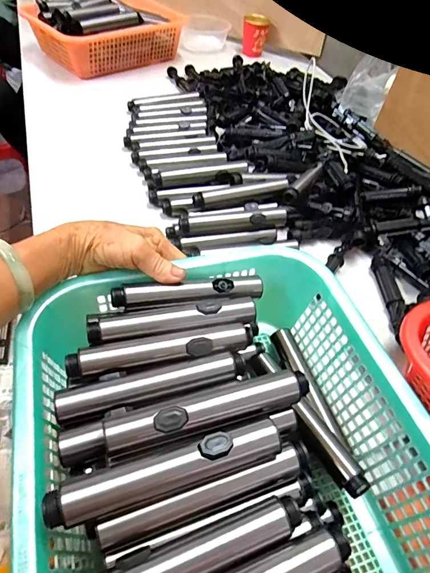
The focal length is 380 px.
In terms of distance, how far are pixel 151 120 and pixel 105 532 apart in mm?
685

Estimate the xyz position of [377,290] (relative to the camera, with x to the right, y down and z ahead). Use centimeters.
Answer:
(22.3, 0.5, 51.9)

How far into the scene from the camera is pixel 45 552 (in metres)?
0.226

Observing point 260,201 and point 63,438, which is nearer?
point 63,438

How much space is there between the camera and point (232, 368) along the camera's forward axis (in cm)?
31.5

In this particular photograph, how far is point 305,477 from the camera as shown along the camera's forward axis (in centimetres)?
28.6

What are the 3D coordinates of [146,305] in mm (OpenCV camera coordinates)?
(-65, 18, 356)

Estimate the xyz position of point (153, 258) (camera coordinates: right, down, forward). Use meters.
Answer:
(-0.057, -0.026, 0.351)

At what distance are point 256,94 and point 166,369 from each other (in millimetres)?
651

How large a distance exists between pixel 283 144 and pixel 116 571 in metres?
0.632

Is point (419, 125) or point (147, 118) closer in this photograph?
point (419, 125)

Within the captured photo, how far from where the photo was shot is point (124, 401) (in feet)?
0.973

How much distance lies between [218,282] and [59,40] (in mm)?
785

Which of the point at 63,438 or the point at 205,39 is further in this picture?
the point at 205,39

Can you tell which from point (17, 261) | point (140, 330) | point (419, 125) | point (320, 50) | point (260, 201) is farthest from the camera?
point (320, 50)

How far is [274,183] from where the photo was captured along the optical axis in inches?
22.71

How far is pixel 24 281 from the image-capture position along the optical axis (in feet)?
0.979

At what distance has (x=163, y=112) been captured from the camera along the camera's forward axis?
0.751 metres

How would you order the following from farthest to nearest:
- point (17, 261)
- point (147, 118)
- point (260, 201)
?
point (147, 118) > point (260, 201) > point (17, 261)

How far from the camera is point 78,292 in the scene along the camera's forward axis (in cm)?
35.3

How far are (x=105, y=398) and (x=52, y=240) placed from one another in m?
0.141

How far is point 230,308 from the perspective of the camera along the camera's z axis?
349 millimetres

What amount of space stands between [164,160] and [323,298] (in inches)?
15.61
